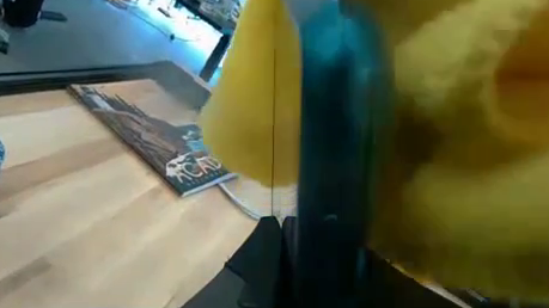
<question>Compute the depth of point (407, 303) in camera coordinates. Spell it out.</question>
<answer>six centimetres</answer>
<question>For point (351, 303) and point (181, 214), whose distance to the camera is larger?</question>
<answer>point (181, 214)</answer>
<question>From this vantage point, how far off is point (86, 259)? Spell it out.</question>
<answer>thirty centimetres</answer>
<question>Which of point (181, 34) and point (250, 199) is the camera farther from?</question>
<answer>point (181, 34)</answer>
<question>Depth of point (73, 214) from the viewer? Spell it out.</question>
<answer>thirty-three centimetres</answer>
